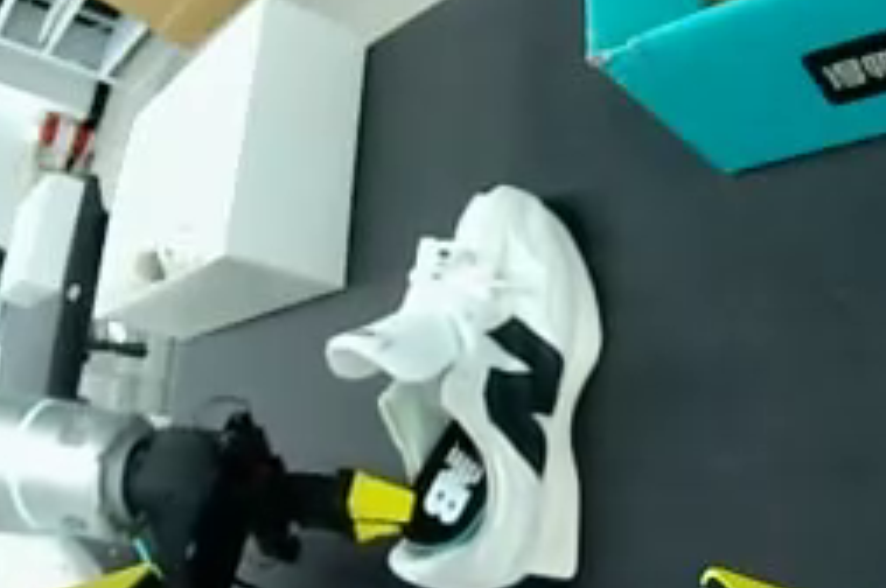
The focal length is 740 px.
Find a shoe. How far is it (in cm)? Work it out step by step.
Position in the image: (488, 351)
Opposite edges: (434, 240), (538, 574)
Apparent span = sqrt((538 - 434)^2 + (574 - 240)^2) = 350 px
Physical span ≈ 23.8 cm
Depth = focal length * physical span / apparent span = 740 * 23.8 / 350 = 50.3 cm
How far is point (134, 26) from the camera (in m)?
4.34
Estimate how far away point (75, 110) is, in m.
4.68
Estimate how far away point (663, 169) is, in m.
0.49
